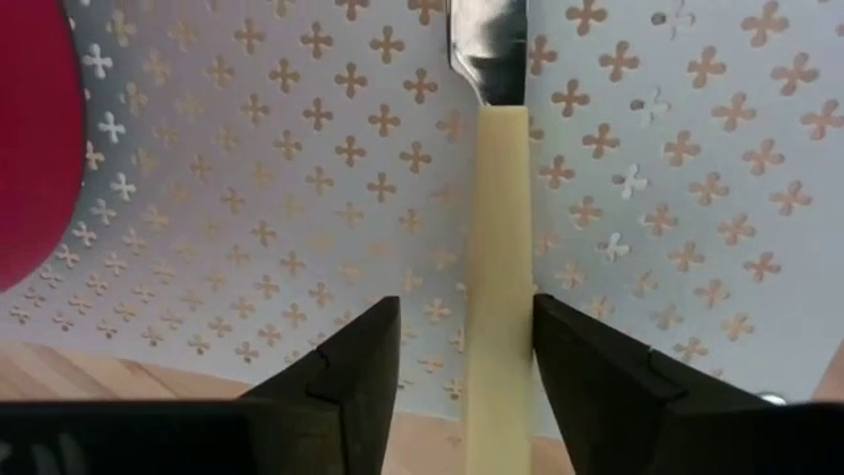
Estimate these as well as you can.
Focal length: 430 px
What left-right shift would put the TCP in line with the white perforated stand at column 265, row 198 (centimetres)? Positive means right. -5.1
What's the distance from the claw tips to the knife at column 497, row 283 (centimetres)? 1.7
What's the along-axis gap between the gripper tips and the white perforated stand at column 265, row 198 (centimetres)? 0.9
